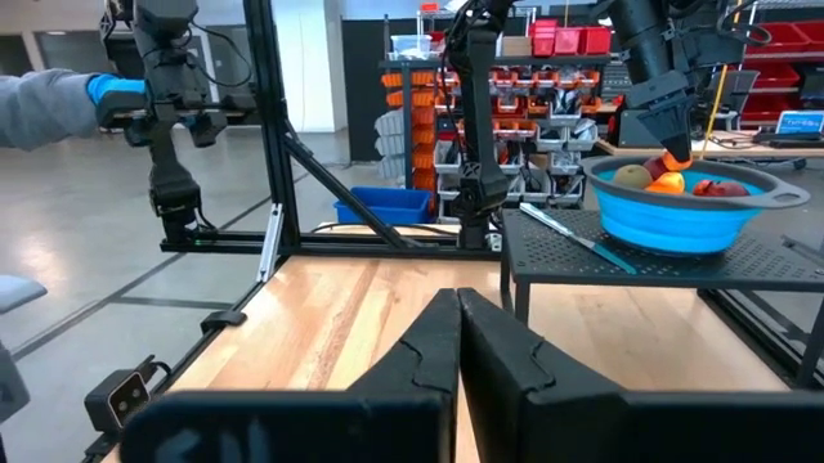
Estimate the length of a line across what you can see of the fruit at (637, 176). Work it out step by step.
Real size ≈ 4.2 cm
Opposite edges: (614, 176), (650, 176)
Size in the image = 650 - 614 = 36 px
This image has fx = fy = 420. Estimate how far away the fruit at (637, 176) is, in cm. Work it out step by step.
Distance from the camera = focal length * real size / size in the image = 420 * 4.2 / 36 = 49.0 cm
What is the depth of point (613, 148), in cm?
215.1
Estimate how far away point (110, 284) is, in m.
2.598
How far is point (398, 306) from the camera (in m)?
0.645
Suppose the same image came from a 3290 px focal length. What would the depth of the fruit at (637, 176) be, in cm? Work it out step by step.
Distance from the camera = focal length * real size / size in the image = 3290 * 4.2 / 36 = 383.8 cm
